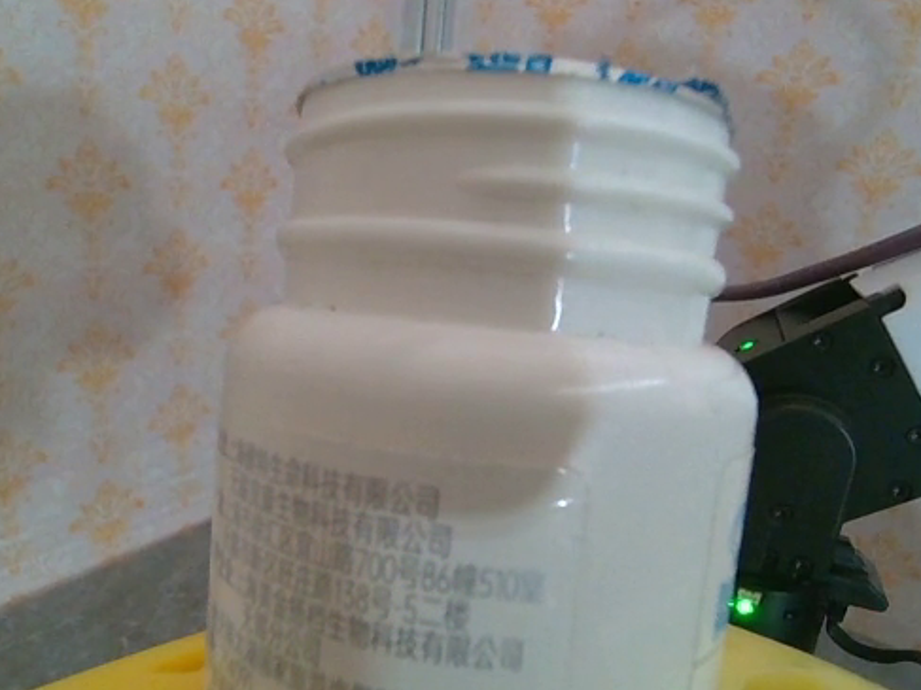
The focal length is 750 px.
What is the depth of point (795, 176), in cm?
58.5
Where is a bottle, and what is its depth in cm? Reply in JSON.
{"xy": [485, 488], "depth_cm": 5.1}
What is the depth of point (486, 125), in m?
0.053
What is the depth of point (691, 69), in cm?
61.2
